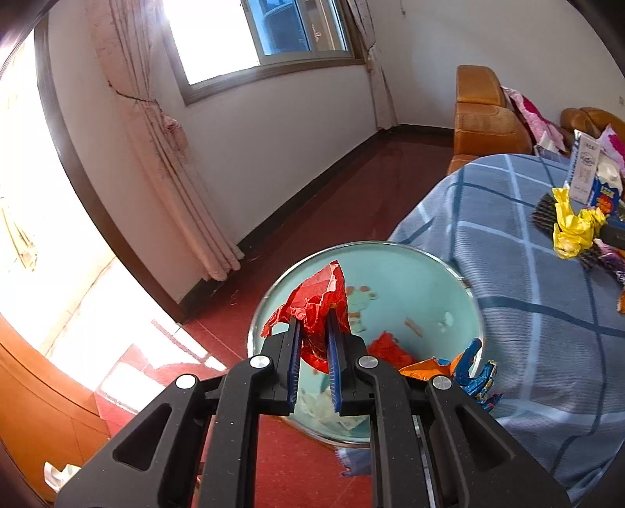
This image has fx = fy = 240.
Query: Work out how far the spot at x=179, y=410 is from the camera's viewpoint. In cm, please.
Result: 5.0 centimetres
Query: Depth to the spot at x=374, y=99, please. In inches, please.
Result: 77.9 inches
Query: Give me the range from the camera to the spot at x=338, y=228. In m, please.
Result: 1.353 metres
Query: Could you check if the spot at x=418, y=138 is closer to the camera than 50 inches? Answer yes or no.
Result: no
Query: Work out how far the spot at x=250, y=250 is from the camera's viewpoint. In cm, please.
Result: 131.5 centimetres
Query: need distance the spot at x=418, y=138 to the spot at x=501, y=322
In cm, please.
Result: 260.1 centimetres
